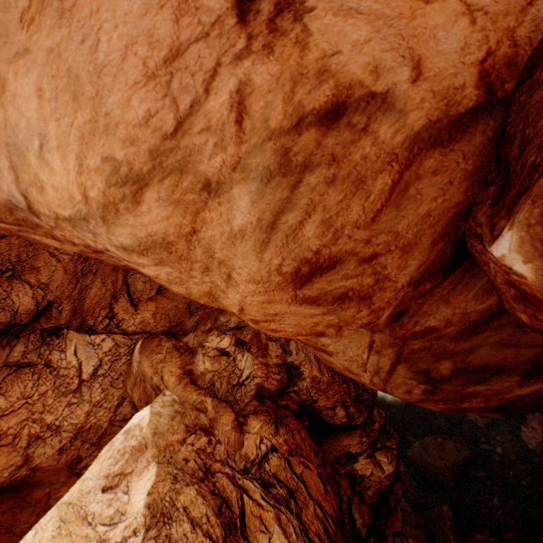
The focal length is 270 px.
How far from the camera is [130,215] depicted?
5.62 meters

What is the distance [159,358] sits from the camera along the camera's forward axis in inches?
522

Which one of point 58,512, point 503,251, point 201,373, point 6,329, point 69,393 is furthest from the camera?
point 6,329

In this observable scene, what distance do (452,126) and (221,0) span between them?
435 centimetres

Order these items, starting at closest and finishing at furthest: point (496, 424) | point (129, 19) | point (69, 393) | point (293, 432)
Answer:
1. point (129, 19)
2. point (293, 432)
3. point (69, 393)
4. point (496, 424)

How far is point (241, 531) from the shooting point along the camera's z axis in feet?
27.9

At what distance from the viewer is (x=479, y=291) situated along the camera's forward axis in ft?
19.2

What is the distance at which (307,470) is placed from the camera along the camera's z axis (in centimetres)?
1073

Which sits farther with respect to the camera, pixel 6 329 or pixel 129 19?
pixel 6 329

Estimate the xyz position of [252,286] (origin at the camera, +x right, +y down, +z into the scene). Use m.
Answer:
(-0.43, 0.33, 6.11)

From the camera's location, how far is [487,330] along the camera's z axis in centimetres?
618

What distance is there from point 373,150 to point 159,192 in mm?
4004

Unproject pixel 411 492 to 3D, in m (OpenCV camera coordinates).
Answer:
(11.20, 17.63, 21.66)

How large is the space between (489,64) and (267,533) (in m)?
12.8

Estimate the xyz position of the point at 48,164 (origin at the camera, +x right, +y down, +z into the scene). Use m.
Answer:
(-4.79, -2.31, 5.84)

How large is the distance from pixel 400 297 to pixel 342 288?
4.38 feet

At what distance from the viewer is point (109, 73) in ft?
16.1

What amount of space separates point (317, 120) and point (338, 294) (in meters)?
3.54

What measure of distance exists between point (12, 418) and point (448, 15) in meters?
21.6

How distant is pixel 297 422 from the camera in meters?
12.6

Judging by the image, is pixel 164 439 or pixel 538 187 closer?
pixel 538 187

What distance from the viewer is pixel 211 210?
18.4 ft
